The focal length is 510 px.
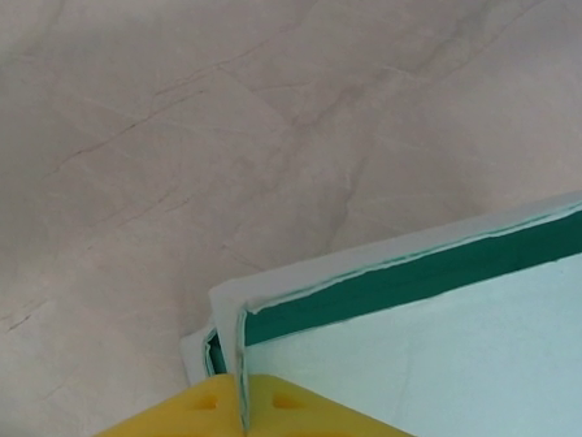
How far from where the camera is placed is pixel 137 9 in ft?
0.670

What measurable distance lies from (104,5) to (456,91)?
0.540 ft

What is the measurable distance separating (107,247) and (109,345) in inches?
1.43

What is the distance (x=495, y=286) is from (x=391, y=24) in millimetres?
172

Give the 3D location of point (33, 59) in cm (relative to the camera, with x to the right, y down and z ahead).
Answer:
(-10.0, -6.2, 18.8)

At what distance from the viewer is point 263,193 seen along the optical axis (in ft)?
0.695

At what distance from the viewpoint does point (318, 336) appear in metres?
0.099

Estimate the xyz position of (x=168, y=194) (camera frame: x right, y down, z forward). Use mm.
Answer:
(-49, -10, 199)

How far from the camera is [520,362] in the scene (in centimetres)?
11.3

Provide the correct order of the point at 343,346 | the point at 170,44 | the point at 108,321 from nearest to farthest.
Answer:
the point at 343,346 → the point at 108,321 → the point at 170,44

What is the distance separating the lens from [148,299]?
7.53 inches

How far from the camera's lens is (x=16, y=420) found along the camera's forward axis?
0.560 feet

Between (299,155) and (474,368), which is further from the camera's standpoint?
(299,155)

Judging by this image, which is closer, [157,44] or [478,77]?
[157,44]

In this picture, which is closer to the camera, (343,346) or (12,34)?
(343,346)

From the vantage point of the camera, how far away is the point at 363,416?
2.98 inches

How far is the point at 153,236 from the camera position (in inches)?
7.68

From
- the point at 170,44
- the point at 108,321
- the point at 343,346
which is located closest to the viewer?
the point at 343,346

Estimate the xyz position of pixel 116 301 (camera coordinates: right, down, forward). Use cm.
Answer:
(-6.6, 3.1, 18.7)

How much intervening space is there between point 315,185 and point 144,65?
3.40 inches

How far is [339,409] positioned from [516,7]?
25.9 centimetres

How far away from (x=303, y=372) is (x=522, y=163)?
0.655ft

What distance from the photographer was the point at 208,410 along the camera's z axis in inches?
3.06
